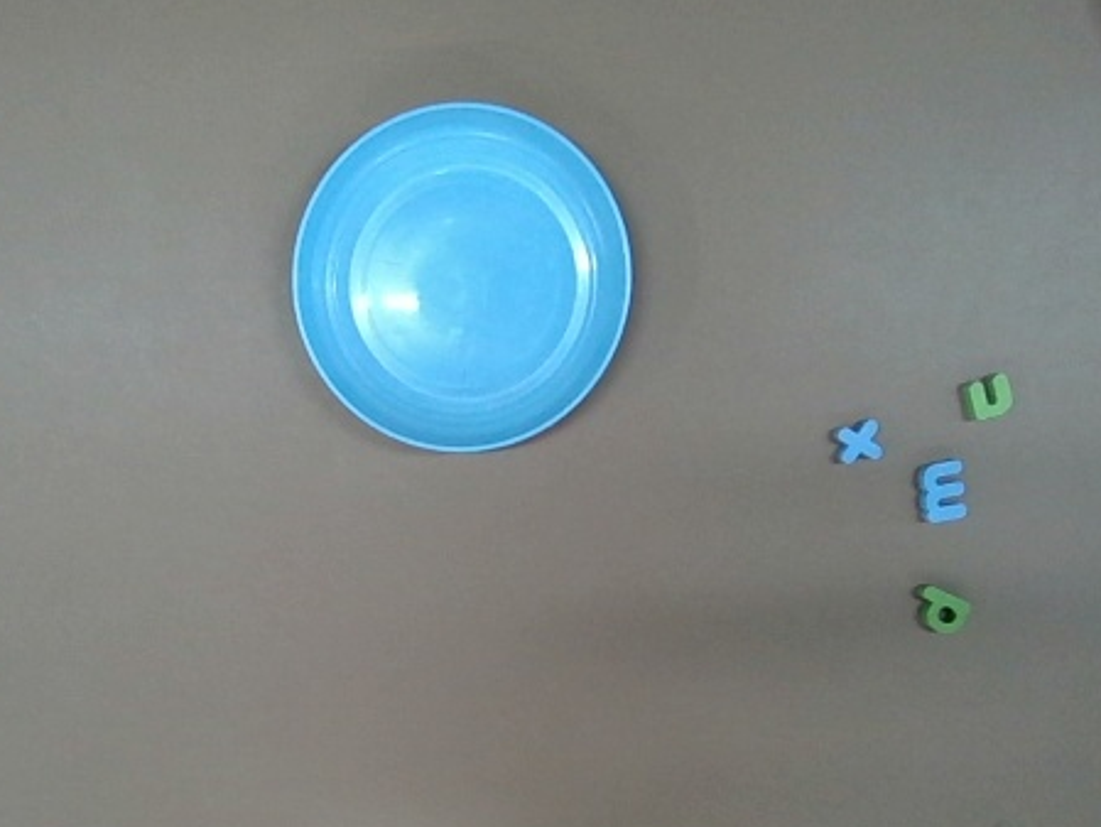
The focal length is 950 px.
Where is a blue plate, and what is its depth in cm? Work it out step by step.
Location: (462, 251)
Edges: (462, 104), (462, 450)
Span in the image = 450 - 104 = 346 px
Real span ≈ 19.7 cm
Distance from the camera = focal length * real span / span in the image = 950 * 19.7 / 346 = 54.1 cm
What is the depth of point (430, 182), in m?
0.562
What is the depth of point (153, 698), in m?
0.638
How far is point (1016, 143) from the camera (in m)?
0.552
